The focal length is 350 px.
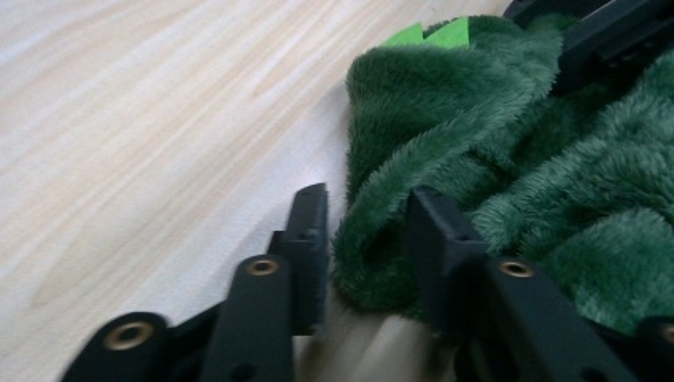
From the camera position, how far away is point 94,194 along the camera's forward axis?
0.119m

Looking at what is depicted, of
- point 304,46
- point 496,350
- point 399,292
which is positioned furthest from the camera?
point 304,46

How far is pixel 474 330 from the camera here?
68 millimetres

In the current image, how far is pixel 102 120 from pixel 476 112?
13.7 cm

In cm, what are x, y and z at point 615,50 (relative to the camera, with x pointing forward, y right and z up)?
(11.2, 9.1, 4.6)

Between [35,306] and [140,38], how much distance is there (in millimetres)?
118

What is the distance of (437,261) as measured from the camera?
0.240 feet

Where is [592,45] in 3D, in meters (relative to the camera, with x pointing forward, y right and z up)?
(0.112, 0.083, 0.048)

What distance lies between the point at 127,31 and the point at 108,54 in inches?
0.66

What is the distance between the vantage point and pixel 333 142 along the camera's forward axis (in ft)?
0.445

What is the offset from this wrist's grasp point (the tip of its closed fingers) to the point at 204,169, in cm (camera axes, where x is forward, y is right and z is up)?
(1.3, -5.8, 1.5)

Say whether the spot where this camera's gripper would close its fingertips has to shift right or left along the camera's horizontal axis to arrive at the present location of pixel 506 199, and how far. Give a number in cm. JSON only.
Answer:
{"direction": "right", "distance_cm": 3.3}

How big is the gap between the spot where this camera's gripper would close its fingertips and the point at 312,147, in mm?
37

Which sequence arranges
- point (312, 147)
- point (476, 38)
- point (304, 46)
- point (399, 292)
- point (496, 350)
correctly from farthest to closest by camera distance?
point (304, 46), point (312, 147), point (476, 38), point (399, 292), point (496, 350)

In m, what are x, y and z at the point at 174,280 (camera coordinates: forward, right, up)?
(0.107, -0.051, -0.028)

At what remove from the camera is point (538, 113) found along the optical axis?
0.125 meters

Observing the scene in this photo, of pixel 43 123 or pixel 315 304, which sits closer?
pixel 315 304

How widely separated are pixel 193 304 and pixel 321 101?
0.091 meters

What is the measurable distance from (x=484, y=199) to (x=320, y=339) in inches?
2.45

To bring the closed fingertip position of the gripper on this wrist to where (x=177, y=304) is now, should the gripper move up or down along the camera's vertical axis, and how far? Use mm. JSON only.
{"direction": "down", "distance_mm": 27}

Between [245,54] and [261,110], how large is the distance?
3.4 centimetres

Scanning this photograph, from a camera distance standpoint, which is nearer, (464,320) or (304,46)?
(464,320)

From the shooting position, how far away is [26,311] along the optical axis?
0.101m

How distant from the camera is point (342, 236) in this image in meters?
0.089

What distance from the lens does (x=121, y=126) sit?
5.26 inches

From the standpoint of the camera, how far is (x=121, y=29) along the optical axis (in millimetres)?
160

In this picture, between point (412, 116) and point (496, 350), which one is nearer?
point (496, 350)
